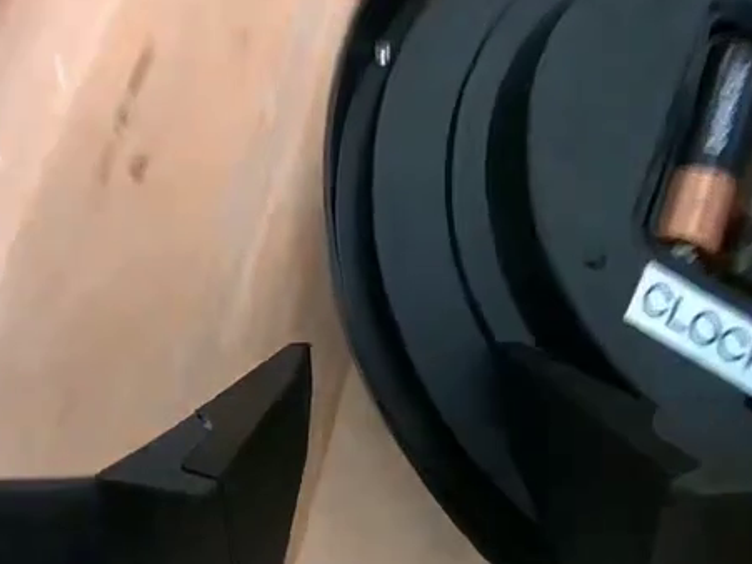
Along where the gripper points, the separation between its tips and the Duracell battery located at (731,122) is 2.2 cm.
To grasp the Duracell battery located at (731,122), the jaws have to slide right.
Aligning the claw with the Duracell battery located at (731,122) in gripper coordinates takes 6.8 cm to the right and 4.6 cm up.
